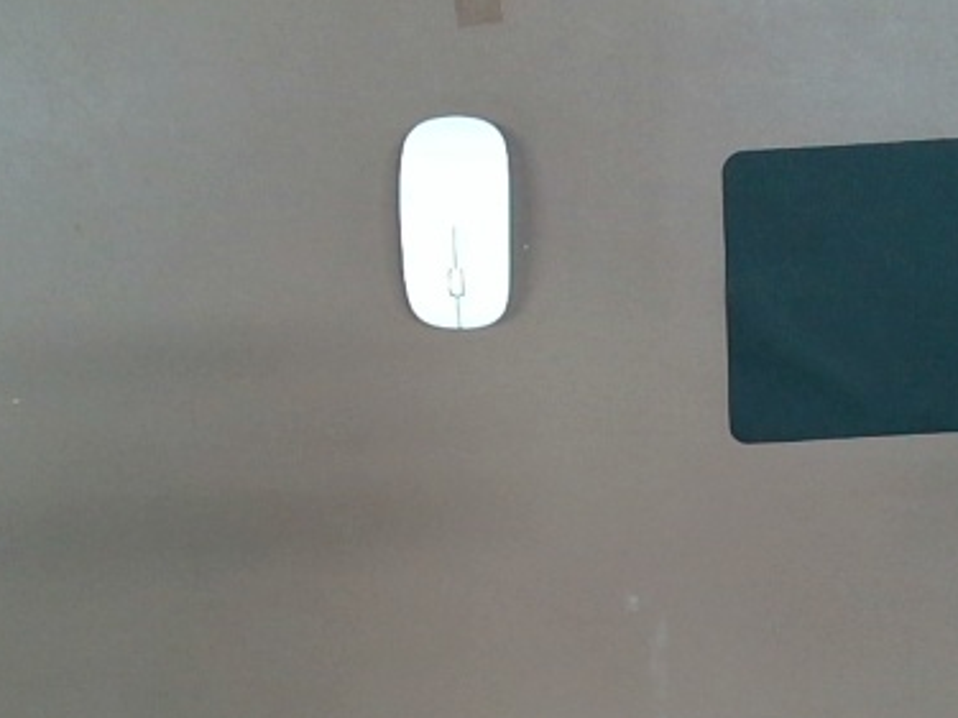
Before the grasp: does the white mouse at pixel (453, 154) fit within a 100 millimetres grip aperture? Yes.
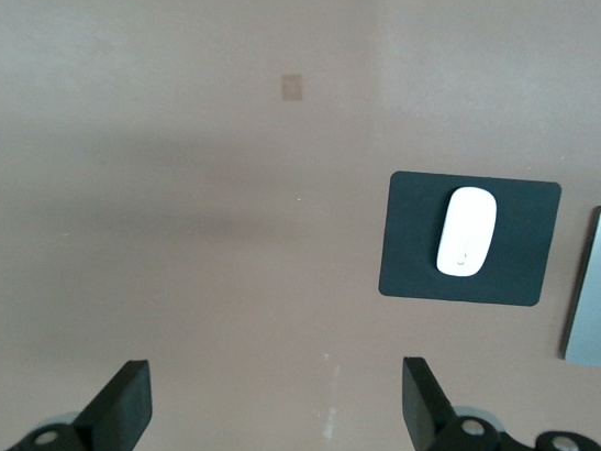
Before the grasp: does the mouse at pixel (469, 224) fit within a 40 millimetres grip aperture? No.
